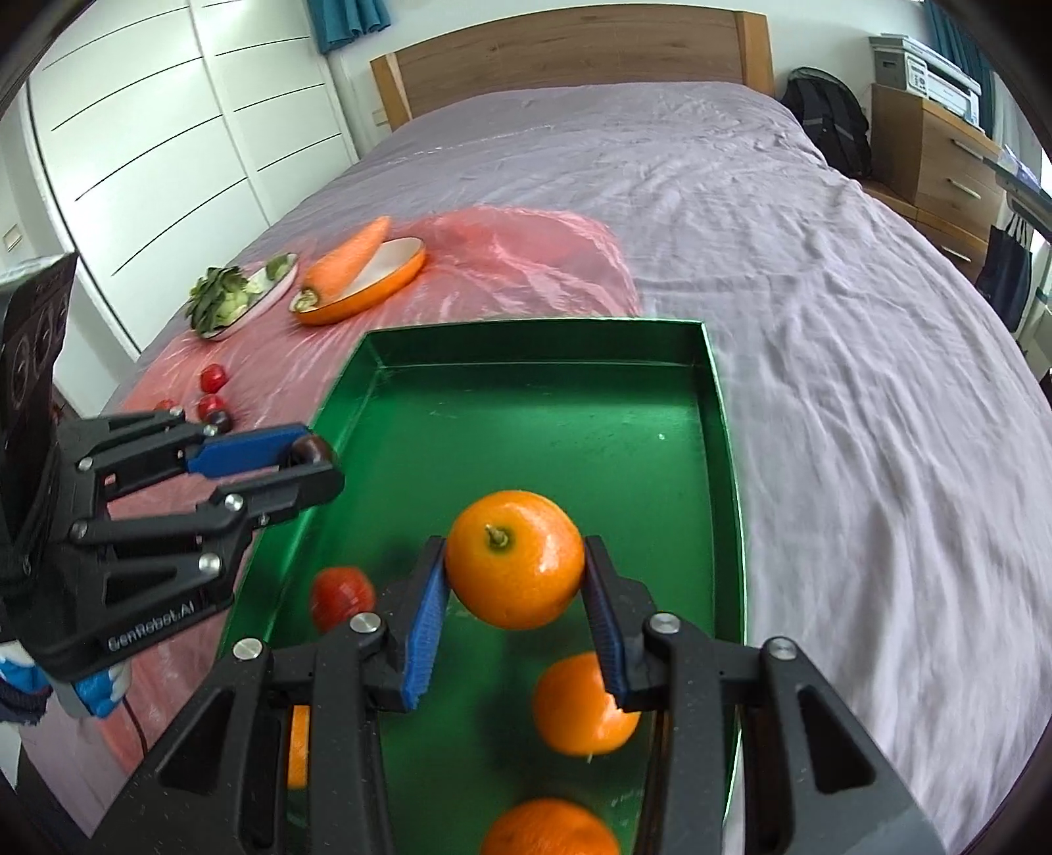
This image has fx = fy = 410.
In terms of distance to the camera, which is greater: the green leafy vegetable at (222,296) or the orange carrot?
green leafy vegetable
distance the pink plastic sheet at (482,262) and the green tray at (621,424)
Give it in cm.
21.7
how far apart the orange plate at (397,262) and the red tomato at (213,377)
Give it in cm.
24.5
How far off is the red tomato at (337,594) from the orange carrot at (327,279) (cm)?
35.3
